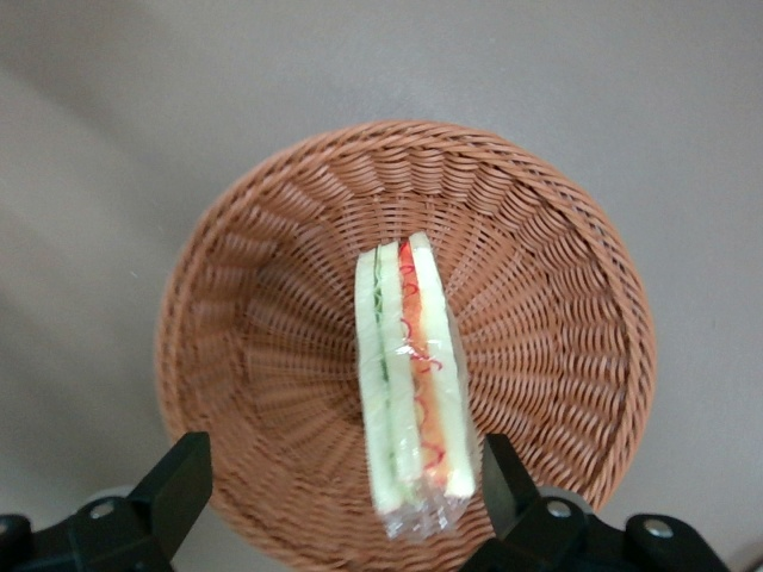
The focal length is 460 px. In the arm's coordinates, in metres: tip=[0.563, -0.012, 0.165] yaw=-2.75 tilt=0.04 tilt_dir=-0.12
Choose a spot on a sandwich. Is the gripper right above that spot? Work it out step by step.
Sandwich: pixel (411, 389)
Going straight down, the gripper lands at: (364, 377)
Offset right in the image ≈ 0.023 m
Offset up in the image ≈ -0.002 m
Image right, in the arm's axes = (cos(yaw), sin(yaw)) = (cos(-2.75), sin(-2.75)) = (-0.924, -0.382)
Image up, in the arm's axes = (-sin(yaw), cos(yaw)) = (0.382, -0.924)
Move = offset right · image right + offset up · image up = 0.023 · (-0.924, -0.382) + (-0.002) · (0.382, -0.924) = (-0.022, -0.007) m
Target = tip + move = (0.563, -0.012) + (-0.022, -0.007) = (0.541, -0.019) m
Distance to move = √((-0.022)² + (-0.007)²) = 0.023 m
Lined up (within 0.02 m)? 0.023 ≥ 0.02, so no
